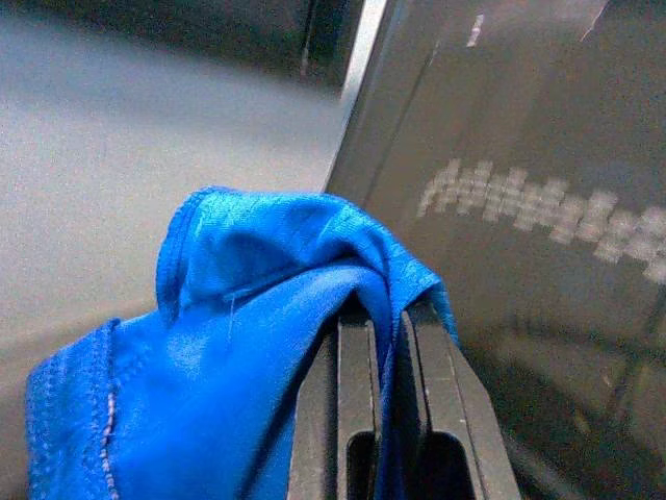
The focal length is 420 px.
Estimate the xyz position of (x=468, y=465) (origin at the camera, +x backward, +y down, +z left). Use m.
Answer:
(-0.061, 0.032, -0.020)

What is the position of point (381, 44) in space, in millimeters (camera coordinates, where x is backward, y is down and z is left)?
(-283, -135, -32)

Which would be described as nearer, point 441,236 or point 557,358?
point 557,358

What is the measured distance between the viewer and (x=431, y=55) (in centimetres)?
27.0

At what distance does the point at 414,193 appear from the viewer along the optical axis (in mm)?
279

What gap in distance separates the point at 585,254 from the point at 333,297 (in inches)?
6.87

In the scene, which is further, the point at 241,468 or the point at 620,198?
the point at 620,198

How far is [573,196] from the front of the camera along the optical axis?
0.691 feet

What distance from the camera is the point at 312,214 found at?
103 mm

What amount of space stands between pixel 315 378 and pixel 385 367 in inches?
0.77

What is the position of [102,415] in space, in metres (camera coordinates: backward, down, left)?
(-0.121, 0.049, 0.066)

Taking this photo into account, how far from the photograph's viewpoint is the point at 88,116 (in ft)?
1.06

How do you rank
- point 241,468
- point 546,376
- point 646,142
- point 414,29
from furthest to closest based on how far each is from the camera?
point 414,29 → point 546,376 → point 646,142 → point 241,468

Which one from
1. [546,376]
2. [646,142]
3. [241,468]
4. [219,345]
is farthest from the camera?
[546,376]

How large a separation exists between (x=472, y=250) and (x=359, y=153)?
108 mm

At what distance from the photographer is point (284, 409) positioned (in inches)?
3.28

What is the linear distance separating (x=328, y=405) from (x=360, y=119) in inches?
10.15

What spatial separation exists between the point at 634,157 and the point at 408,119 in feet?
0.43

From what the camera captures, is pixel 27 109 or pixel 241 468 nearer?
pixel 241 468

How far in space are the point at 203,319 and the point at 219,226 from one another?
2.9cm

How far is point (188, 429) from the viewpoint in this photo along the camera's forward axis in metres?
0.10

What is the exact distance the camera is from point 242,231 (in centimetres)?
11.0

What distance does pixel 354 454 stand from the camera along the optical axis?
0.07 metres
